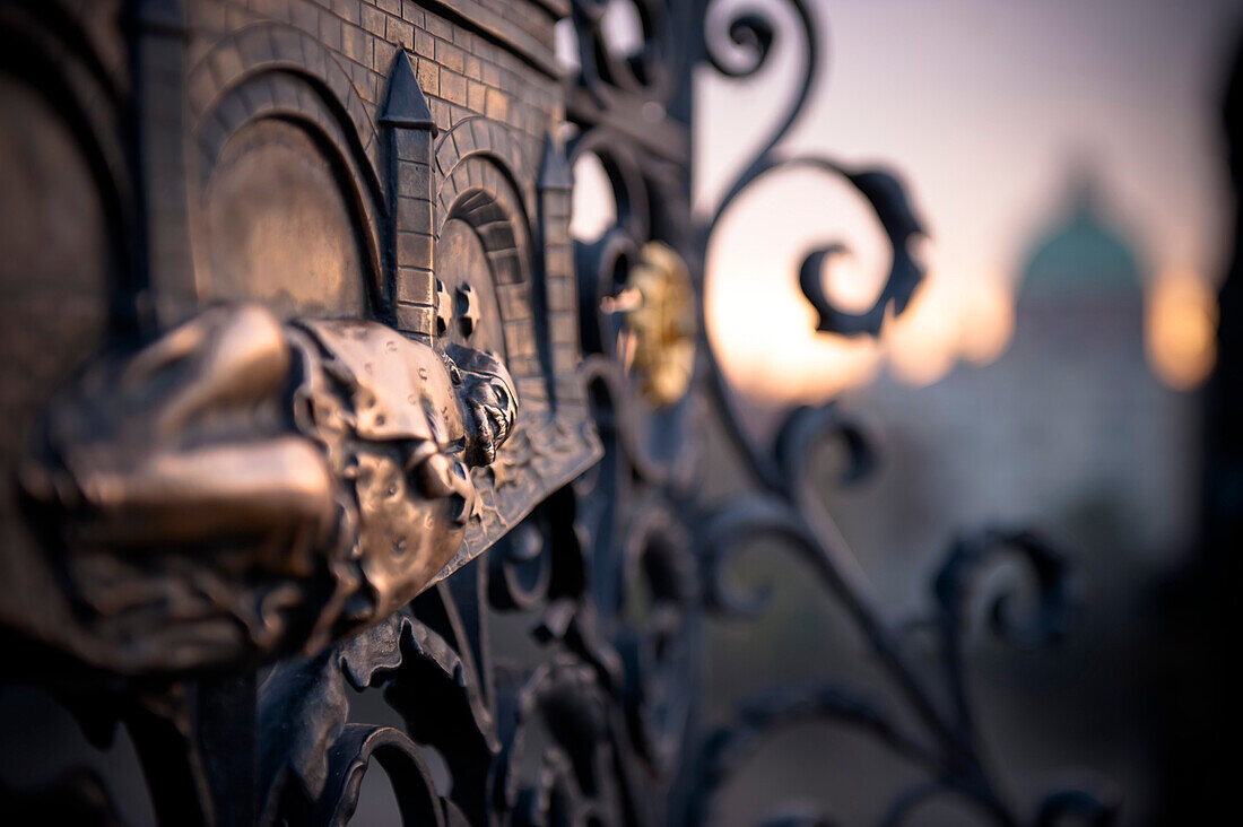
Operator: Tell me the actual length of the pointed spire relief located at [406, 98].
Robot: Around 1.5 in long.
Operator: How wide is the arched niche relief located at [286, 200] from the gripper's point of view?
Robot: Roughly 4.3 in.
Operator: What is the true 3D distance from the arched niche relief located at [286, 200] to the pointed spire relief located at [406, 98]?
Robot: About 4.0 in, straight-line.
